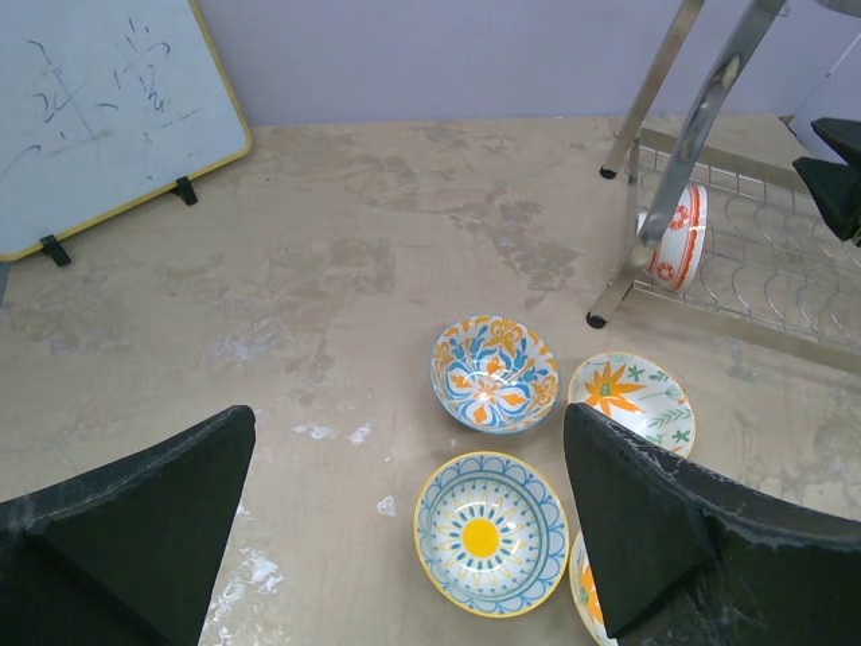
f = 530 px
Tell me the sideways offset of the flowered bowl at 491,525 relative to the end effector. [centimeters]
Roughly 5.5 centimetres to the right.
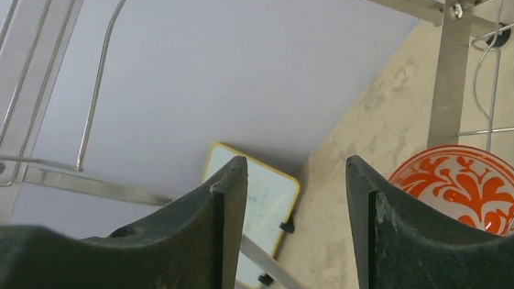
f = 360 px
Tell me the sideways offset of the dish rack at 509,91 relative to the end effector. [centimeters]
Roughly 18.9 centimetres to the right.
